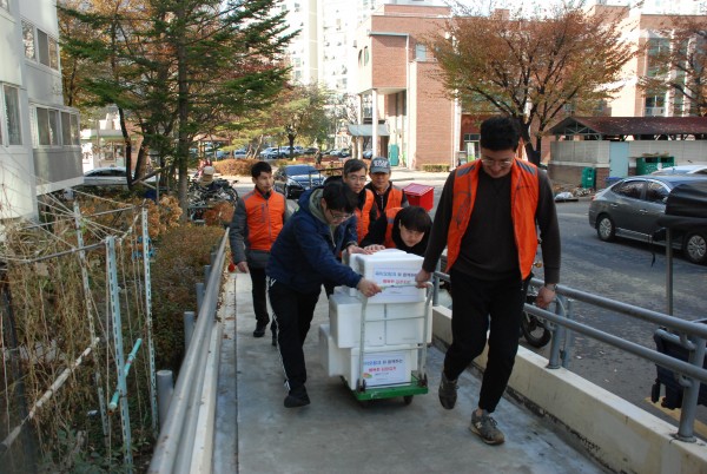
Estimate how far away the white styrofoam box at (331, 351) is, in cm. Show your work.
Endpoints: (327, 324), (336, 376)
Physical size ≈ 36.9 cm
Size in pixels = √((336 − 327)² + (376 − 324)²) = 53 px
Focal length ≈ 600 px
Distance = focal length × physical size / size in pixels = 600 × 36.9 / 53 = 417.7 cm
